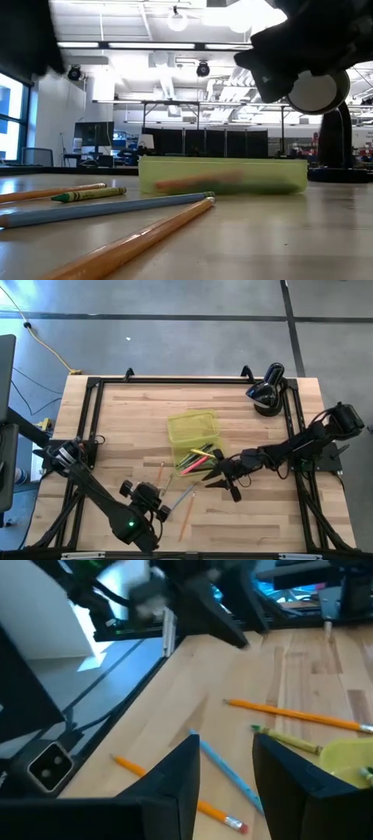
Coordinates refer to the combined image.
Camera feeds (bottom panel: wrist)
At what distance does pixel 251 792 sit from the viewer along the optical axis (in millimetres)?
235

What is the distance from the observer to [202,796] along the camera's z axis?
9.80 inches

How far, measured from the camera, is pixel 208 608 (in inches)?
9.34

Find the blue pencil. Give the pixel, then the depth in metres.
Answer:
[220, 763], 0.272 metres

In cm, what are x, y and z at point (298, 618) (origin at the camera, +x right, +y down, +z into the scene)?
(22.8, -16.5, 50.3)

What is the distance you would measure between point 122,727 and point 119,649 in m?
2.62

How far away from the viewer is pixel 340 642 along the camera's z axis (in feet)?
1.40

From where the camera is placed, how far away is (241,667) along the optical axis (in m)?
0.43

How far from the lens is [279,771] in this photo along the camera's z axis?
2.84 inches

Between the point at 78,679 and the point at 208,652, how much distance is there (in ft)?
7.23

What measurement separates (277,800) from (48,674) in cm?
299.1

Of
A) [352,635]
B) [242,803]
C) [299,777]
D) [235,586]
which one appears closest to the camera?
[299,777]

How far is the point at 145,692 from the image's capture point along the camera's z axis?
43.1cm

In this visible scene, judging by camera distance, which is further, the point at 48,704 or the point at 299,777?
the point at 48,704

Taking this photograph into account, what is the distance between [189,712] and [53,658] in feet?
10.31

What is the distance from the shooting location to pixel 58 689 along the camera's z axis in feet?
7.71

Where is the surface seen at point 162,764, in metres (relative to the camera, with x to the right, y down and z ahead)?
(-0.007, 0.019, 0.077)

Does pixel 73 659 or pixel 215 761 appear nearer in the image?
pixel 215 761
